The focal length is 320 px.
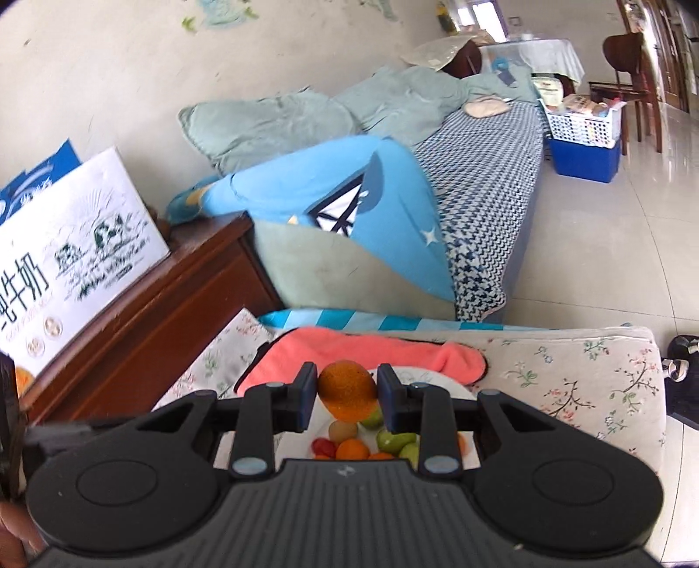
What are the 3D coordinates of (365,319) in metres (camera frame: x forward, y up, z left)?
(0.474, -0.037, -0.031)

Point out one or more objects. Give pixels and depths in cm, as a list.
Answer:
- white milk carton (66, 261): 33.0 cm
- blue garment (328, 192): 38.4 cm
- orange fruit (352, 450): 26.0 cm

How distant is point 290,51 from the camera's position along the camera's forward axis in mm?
979

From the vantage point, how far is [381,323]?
0.453 m

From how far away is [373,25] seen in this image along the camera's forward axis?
51.96 inches

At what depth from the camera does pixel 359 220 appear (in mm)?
384

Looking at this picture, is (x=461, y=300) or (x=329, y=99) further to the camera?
(x=329, y=99)

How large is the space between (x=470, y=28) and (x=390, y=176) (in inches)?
94.86

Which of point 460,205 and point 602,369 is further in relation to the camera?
point 460,205

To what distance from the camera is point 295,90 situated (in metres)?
1.022

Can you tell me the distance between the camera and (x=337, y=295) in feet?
1.649

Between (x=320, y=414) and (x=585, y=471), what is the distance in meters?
0.305

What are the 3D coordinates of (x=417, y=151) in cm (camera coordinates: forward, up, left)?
(98.5, 46.9, -24.0)

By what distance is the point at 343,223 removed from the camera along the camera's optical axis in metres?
0.399

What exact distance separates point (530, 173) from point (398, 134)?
49.2 centimetres

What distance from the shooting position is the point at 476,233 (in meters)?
0.525

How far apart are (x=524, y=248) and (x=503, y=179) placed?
0.804 ft

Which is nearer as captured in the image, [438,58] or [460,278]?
[460,278]
